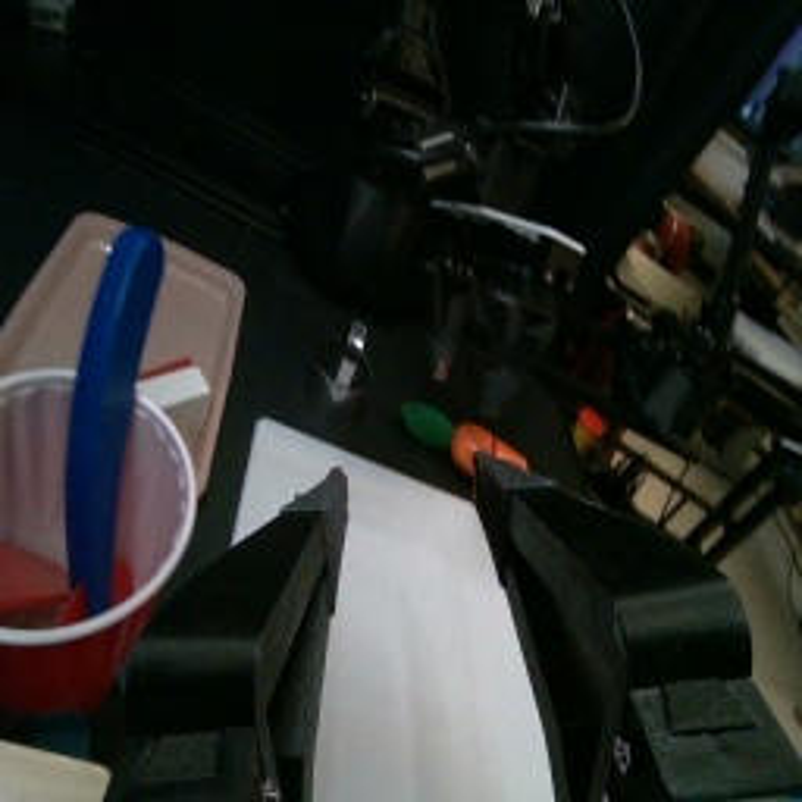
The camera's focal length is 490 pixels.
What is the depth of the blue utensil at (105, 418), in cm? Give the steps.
Physical span: about 2.5 cm
Opposite edges: (69, 412), (130, 422)
Apparent span = sqrt((130 - 69)^2 + (422 - 412)^2) = 62 px
Depth = focal length * physical span / apparent span = 490 * 2.5 / 62 = 19.8 cm
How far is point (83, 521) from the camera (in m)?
0.205
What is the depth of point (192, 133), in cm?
58.3
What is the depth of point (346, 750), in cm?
29.2
